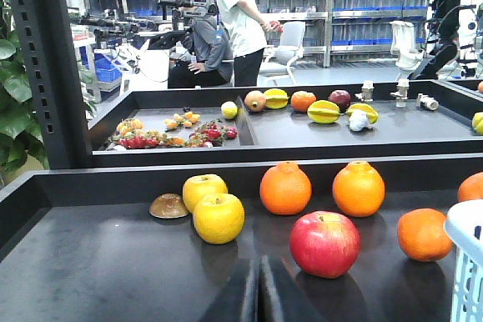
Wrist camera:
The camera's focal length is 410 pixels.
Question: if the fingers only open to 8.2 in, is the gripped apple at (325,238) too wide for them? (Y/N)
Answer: N

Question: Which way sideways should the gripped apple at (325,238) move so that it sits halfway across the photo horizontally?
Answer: Left

